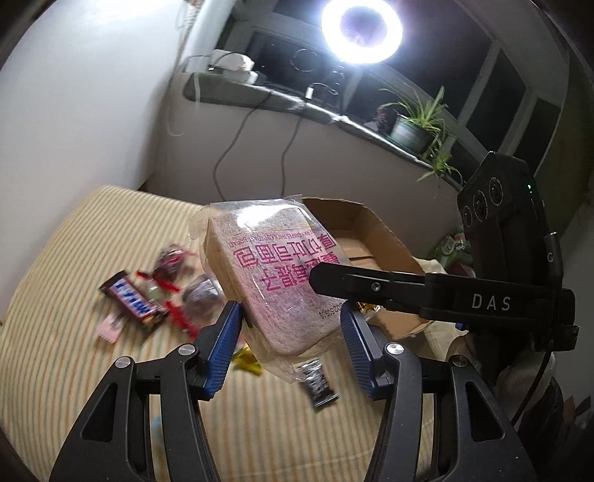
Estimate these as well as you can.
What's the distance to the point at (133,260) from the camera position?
It's about 23 centimeters away.

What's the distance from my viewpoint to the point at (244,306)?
That's 11 centimeters.

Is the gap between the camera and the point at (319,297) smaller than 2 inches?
no

